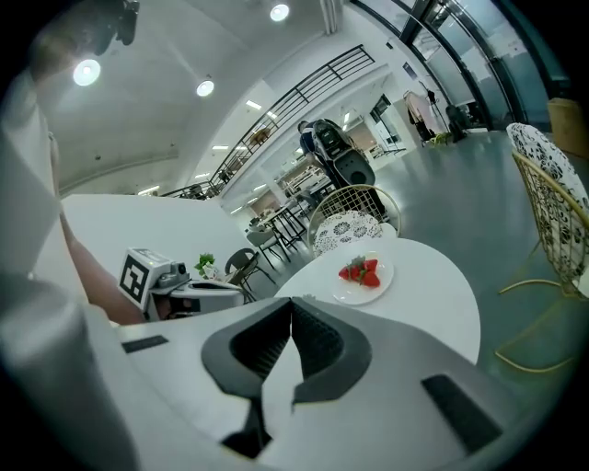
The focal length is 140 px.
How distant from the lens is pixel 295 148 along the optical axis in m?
4.265

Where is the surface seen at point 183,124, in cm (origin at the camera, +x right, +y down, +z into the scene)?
(-388.8, -378.0, 338.0)

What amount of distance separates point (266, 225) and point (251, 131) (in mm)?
4007

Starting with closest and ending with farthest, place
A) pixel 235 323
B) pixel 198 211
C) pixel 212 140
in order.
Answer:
pixel 235 323 < pixel 198 211 < pixel 212 140

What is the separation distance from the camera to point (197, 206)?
3190mm

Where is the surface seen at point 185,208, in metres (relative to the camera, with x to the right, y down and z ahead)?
(-2.624, -0.565, 2.846)

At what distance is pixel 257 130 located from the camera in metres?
4.278

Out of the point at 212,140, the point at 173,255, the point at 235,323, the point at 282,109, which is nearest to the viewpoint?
the point at 235,323

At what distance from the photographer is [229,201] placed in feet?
17.877

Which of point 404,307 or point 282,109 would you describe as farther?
point 282,109

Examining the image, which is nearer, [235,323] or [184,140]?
[235,323]

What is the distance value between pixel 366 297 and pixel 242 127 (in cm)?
606.8

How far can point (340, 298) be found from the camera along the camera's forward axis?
0.268m

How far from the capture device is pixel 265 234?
89.23 inches

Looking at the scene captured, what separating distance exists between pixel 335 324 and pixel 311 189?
224.5 cm

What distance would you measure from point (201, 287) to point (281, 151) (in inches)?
197.16

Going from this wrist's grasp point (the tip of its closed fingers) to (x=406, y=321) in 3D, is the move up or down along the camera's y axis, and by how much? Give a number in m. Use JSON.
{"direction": "down", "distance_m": 0.081}

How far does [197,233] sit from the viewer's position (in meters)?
2.743

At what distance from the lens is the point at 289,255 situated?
104.39 inches

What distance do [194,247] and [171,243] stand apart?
1.537ft

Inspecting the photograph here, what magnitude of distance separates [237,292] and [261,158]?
17.069 ft

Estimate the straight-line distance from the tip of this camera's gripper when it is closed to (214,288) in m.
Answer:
0.154

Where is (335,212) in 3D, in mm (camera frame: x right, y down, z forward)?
(283, -128, 922)

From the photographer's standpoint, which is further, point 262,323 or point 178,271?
point 178,271

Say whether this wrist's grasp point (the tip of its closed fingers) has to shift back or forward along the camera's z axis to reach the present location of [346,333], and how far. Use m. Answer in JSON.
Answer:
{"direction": "back", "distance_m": 0.052}

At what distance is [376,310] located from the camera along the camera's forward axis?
0.201 m

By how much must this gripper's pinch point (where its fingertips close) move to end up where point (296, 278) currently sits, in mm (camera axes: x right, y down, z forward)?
(17, 107, 356)
